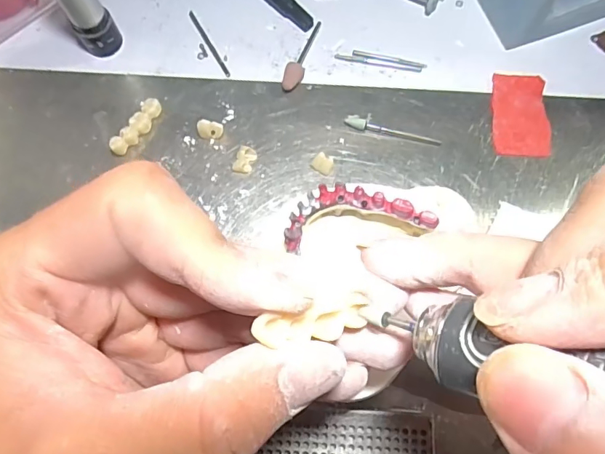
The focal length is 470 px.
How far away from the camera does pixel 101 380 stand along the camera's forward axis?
4.50 inches

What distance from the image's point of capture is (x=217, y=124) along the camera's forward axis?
0.226m

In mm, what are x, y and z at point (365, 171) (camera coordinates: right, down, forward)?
(30, -26, 224)

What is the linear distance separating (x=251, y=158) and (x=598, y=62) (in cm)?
18.3

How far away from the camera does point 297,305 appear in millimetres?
104

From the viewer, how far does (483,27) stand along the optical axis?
247 millimetres

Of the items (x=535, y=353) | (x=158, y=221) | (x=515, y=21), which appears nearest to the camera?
(x=535, y=353)

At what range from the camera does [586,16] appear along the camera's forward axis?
0.244 metres

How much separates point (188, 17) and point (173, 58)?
2.6 cm

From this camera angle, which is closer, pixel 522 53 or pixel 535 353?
pixel 535 353

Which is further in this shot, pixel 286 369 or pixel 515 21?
pixel 515 21

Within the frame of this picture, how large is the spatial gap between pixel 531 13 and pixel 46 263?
22.9 centimetres

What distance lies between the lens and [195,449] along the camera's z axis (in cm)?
9.6

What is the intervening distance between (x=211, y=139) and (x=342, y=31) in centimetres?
9.0

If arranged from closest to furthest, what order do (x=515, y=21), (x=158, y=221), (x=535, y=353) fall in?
(x=535, y=353), (x=158, y=221), (x=515, y=21)

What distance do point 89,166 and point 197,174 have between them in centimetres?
5.3

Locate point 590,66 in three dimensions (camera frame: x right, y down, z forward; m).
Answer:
(0.146, -0.081, 0.240)

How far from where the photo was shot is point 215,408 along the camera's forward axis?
0.321 feet

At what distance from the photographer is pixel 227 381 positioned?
10.1cm

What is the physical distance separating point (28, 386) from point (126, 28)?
0.202 metres

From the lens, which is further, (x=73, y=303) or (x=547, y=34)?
(x=547, y=34)

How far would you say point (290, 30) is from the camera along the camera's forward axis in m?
0.248

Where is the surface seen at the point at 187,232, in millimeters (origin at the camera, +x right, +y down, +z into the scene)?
(-26, 1, 105)
